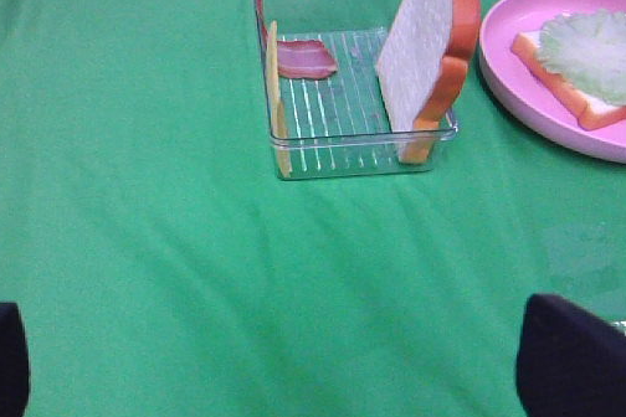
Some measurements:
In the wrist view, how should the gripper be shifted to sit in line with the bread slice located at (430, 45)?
The offset is 4.4 inches right and 0.4 inches up.
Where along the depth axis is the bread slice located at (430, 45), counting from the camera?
Depth: 16.4 inches.
